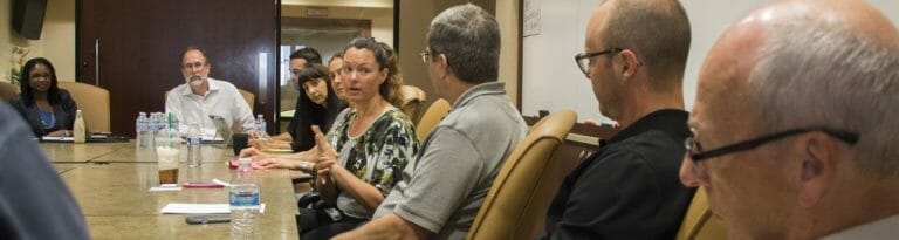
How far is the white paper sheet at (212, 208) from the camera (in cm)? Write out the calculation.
Opposite edges: (160, 208), (265, 208)
Actual size ≈ 24.8 cm
Size in pixels = 265 - 160 = 105 px
Focal length ≈ 730 px
Distance = focal length * actual size / size in pixels = 730 * 24.8 / 105 = 172.4 cm
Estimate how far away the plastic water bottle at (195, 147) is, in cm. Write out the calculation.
Opposite edges: (194, 123), (194, 167)
Actual size ≈ 16.8 cm
Size in pixels = 167 - 123 = 44 px
Distance = focal length * actual size / size in pixels = 730 * 16.8 / 44 = 278.7 cm
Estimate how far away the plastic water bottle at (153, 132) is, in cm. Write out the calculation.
Opposite edges: (157, 112), (153, 147)
Actual size ≈ 18.8 cm
Size in pixels = sqrt((157 - 153)^2 + (147 - 112)^2) = 35 px
Distance = focal length * actual size / size in pixels = 730 * 18.8 / 35 = 392.1 cm
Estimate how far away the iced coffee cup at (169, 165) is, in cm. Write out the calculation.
Opposite edges: (167, 146), (167, 184)
Actual size ≈ 11.5 cm
Size in pixels = 184 - 146 = 38 px
Distance = focal length * actual size / size in pixels = 730 * 11.5 / 38 = 220.9 cm
